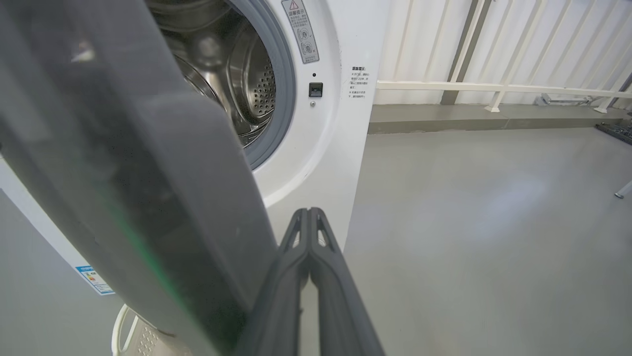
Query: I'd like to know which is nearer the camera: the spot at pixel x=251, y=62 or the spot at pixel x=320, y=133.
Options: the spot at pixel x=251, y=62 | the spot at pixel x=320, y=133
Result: the spot at pixel x=320, y=133
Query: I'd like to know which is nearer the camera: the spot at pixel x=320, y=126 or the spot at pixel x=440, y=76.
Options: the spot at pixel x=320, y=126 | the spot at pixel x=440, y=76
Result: the spot at pixel x=320, y=126
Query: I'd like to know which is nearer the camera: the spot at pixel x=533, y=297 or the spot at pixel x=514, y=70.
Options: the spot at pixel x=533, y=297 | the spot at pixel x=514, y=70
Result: the spot at pixel x=533, y=297
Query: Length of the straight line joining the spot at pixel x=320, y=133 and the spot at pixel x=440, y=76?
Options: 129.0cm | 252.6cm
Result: 129.0cm
